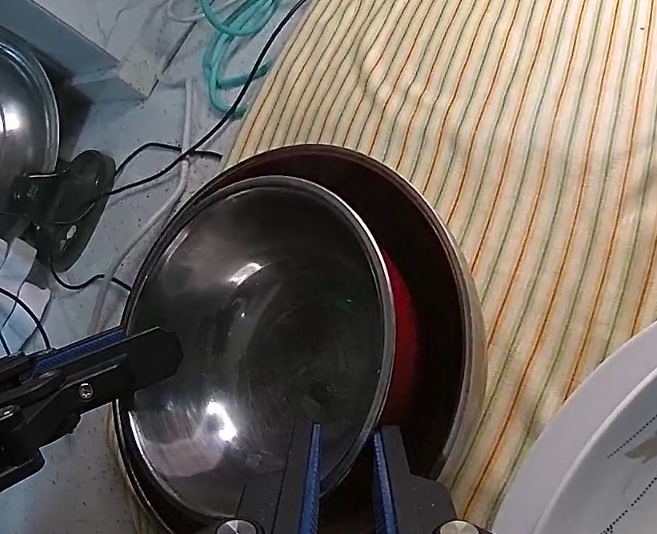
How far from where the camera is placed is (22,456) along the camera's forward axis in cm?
10.7

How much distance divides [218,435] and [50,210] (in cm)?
41.7

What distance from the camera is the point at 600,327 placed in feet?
0.515

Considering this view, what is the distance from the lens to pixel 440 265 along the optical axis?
0.123 meters

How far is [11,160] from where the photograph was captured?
48.0cm

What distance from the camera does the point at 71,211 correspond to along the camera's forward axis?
0.445 metres

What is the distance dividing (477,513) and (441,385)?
80 mm

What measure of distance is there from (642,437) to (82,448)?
37.4cm

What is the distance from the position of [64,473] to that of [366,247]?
359 mm

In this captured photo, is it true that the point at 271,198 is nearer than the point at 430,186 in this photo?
Yes

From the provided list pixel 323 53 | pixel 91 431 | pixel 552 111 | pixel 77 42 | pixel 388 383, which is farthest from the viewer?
pixel 77 42

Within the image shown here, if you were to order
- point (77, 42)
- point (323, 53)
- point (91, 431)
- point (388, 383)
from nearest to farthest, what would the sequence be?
point (388, 383) → point (323, 53) → point (91, 431) → point (77, 42)

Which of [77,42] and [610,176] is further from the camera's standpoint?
[77,42]

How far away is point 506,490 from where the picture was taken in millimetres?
156

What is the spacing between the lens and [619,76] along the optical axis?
18.2 centimetres

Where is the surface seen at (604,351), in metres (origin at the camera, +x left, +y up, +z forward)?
(-0.098, -0.028, 0.154)

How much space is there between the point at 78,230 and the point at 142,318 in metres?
0.312

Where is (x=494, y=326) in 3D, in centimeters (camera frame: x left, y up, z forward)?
(-6.4, -2.2, 18.1)

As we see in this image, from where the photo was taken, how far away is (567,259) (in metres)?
0.172

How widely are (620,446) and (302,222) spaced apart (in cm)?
11.8

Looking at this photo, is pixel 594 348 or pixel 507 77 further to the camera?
pixel 507 77

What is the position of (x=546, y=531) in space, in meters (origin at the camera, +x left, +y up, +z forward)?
(-0.055, -0.065, 0.101)

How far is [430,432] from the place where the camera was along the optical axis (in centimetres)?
11.3
